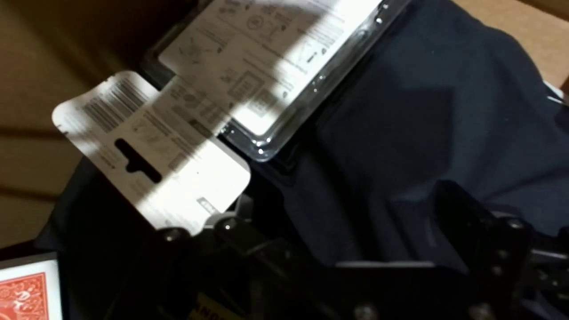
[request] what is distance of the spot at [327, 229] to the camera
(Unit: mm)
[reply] Approx. 173 millimetres.
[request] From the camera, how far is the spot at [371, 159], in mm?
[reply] Approx. 174 millimetres.
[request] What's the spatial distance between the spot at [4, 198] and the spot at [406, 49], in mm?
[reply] Approx. 241 millimetres.
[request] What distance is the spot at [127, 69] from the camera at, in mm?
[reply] Approx. 206 millimetres.
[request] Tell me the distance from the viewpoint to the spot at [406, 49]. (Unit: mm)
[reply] Approx. 188 millimetres.
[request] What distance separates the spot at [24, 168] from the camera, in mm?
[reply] Approx. 182 millimetres.
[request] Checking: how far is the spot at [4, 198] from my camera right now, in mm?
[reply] Approx. 181 millimetres.
